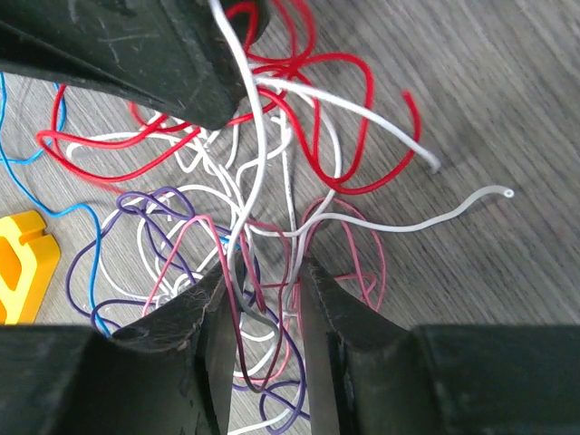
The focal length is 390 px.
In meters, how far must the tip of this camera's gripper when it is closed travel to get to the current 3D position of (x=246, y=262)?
0.011

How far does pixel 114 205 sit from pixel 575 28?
197 millimetres

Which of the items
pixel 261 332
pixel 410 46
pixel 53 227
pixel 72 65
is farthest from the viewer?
pixel 53 227

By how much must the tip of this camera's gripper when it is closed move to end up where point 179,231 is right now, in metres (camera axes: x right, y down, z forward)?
(-0.044, -0.011, 0.034)

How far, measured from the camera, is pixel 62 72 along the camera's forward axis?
87 millimetres

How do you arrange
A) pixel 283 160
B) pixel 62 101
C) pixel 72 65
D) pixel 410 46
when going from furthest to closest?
pixel 62 101
pixel 283 160
pixel 410 46
pixel 72 65

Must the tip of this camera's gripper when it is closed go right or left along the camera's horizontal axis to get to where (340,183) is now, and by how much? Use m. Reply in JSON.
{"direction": "right", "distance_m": 0.025}

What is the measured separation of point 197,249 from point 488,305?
0.121 m

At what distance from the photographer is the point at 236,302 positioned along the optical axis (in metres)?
0.127

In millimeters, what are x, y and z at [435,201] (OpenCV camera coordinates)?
(47, -5, 128)

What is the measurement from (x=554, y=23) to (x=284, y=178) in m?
0.093

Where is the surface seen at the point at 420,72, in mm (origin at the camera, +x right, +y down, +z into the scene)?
(39, -44, 119)

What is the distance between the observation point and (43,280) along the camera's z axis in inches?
9.61

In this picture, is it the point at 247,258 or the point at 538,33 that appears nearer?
the point at 538,33

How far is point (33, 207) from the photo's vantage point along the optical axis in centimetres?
23.9

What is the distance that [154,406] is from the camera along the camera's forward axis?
53 mm

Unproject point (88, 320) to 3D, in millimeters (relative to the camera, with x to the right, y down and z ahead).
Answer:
(-129, 65, 244)

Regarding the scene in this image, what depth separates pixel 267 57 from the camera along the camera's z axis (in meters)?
0.140

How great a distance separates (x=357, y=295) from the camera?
0.492 feet

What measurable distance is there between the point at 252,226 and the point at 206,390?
0.091m

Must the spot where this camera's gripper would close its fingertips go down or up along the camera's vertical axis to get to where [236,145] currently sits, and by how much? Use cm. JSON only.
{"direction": "up", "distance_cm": 4.6}

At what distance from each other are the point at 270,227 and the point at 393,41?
0.261 ft

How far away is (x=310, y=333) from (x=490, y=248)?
65mm

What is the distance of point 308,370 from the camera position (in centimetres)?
10.5

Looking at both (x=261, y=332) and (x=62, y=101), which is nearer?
(x=261, y=332)

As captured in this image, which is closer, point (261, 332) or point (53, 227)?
point (261, 332)

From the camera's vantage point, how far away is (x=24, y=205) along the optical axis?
0.242 metres
